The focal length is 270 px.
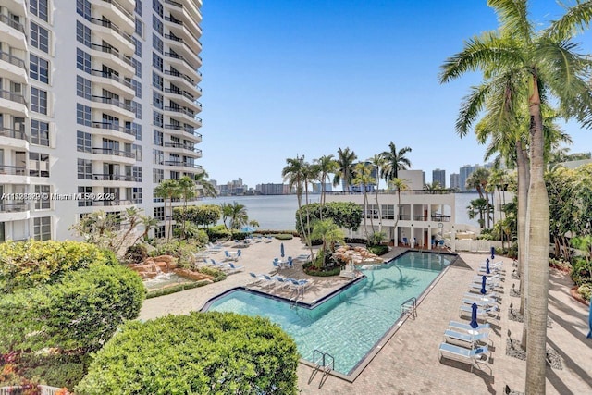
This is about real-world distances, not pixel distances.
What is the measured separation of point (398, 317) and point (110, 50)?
35415 mm

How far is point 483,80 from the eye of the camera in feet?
32.7

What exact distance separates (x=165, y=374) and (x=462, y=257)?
97.4 feet

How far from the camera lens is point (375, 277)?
22297mm

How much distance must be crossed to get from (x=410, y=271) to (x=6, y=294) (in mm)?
24783

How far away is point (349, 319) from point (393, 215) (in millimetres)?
21403

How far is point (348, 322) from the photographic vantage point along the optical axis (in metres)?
14.3

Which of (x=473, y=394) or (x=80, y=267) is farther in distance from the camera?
(x=80, y=267)

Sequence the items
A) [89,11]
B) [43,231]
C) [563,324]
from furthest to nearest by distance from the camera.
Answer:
1. [89,11]
2. [43,231]
3. [563,324]

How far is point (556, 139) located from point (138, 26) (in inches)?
1670

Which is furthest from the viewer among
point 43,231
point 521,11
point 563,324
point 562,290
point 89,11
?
point 89,11

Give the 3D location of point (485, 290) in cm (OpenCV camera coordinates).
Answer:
(1169, 572, 1664)

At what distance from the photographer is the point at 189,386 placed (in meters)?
5.14

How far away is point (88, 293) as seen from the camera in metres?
8.65

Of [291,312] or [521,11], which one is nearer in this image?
[521,11]

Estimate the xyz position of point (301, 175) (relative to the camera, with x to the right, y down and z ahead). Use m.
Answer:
(0.46, -2.01, 24.34)

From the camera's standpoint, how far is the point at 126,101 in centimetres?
3130

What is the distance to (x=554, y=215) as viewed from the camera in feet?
64.1

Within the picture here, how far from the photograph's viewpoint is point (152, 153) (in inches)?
1422

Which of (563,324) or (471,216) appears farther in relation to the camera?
(471,216)

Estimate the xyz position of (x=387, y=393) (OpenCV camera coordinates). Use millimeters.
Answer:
(2842, 6116, 8398)

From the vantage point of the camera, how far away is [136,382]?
5.35 metres

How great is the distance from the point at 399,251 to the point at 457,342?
19.9 m
